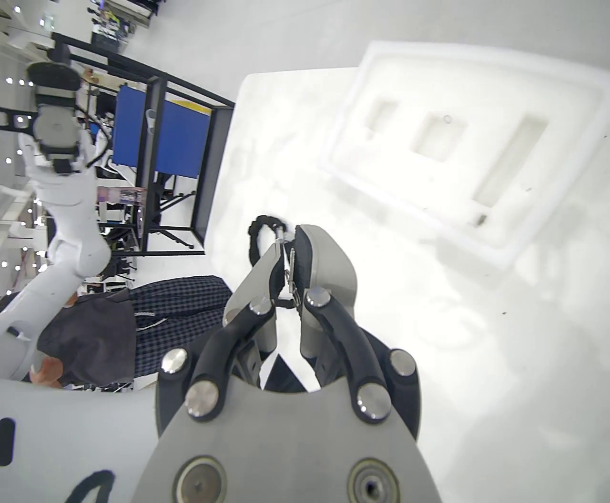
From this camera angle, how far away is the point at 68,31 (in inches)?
154.94

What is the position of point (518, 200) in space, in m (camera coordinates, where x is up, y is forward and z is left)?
(0.047, 0.215, -0.224)

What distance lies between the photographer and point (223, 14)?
2351mm

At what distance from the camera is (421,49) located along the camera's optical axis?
0.883 feet

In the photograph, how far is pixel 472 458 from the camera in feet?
0.87

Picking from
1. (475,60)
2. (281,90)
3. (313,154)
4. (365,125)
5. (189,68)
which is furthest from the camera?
(189,68)

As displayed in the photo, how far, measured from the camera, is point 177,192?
342.4 centimetres

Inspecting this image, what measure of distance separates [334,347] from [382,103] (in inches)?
14.28

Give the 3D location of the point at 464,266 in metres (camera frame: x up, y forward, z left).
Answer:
(-0.024, 0.280, -0.212)

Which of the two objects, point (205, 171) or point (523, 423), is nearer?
point (523, 423)

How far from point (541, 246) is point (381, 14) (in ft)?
4.60

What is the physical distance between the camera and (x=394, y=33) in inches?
38.59

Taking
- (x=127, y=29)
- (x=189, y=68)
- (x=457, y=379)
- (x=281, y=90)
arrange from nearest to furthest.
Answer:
1. (x=457, y=379)
2. (x=281, y=90)
3. (x=189, y=68)
4. (x=127, y=29)

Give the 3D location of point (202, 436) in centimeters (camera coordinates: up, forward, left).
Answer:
(-4.5, 5.2, 2.2)

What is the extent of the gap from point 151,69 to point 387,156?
103.3 cm

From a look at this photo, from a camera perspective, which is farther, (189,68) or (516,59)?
(189,68)

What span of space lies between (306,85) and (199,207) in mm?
1217

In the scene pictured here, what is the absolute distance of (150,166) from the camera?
106.7 cm

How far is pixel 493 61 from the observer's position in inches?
8.62

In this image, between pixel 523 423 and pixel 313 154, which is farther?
pixel 313 154

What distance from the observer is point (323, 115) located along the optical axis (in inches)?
17.38

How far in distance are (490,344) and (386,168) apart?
0.848ft

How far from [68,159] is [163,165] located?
2270 mm
